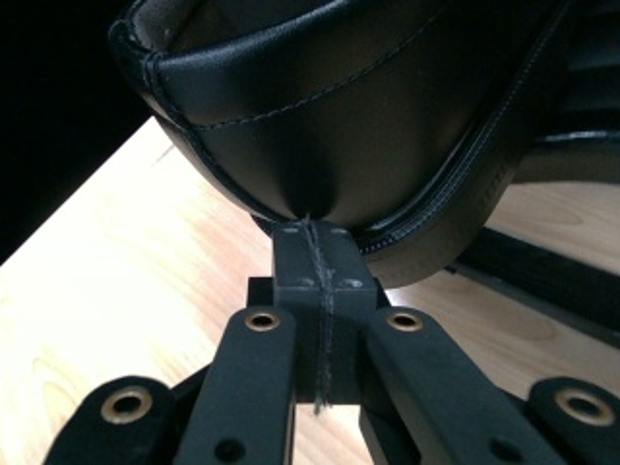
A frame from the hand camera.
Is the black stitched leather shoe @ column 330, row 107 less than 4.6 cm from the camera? No.
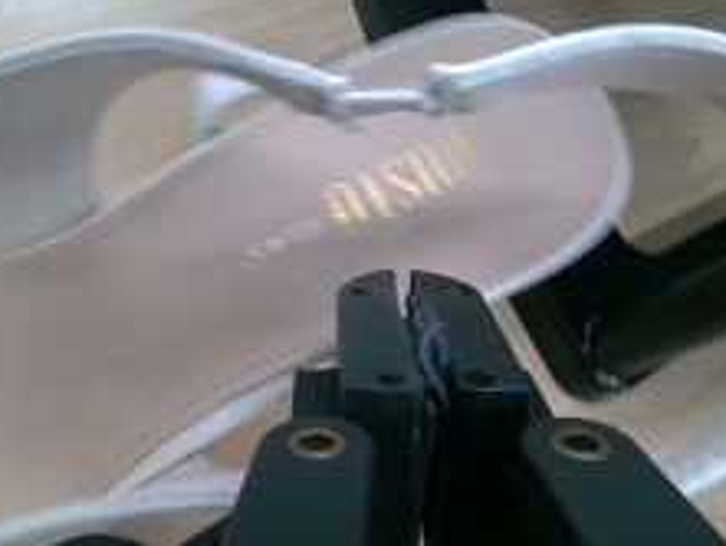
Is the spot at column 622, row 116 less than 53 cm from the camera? Yes.
